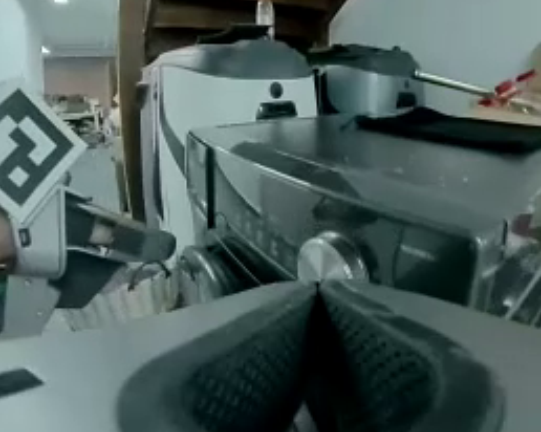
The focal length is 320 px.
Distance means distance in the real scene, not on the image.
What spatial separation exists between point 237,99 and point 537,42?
4.399 ft

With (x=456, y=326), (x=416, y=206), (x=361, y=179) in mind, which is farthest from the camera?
(x=361, y=179)

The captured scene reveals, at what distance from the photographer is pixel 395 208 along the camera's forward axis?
210 mm

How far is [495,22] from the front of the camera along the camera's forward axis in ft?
3.45

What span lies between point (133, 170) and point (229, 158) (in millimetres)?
1618

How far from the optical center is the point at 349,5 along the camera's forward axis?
1692mm

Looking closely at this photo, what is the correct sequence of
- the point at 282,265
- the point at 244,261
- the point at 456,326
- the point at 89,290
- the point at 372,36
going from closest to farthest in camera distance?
1. the point at 456,326
2. the point at 89,290
3. the point at 282,265
4. the point at 244,261
5. the point at 372,36

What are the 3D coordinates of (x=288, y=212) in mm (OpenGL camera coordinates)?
(17, 3, -306)

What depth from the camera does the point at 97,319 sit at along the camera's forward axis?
2.920 feet

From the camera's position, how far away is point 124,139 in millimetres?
1748

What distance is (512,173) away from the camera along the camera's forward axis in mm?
250

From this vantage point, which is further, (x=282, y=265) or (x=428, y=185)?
(x=282, y=265)

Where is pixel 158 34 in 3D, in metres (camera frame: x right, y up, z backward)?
(-0.720, 1.047, -1.683)

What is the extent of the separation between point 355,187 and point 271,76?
0.77 m

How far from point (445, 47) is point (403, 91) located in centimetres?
43.4

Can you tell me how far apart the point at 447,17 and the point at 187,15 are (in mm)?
1481

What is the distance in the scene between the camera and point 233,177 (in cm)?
40.5

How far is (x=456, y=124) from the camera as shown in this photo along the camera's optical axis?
0.49 meters

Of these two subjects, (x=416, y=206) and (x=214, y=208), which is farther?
(x=214, y=208)

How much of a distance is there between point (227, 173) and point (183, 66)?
0.64 metres

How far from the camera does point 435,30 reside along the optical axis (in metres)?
1.32

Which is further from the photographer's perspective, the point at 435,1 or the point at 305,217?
the point at 435,1

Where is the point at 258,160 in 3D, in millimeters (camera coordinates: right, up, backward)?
(-14, 63, -363)
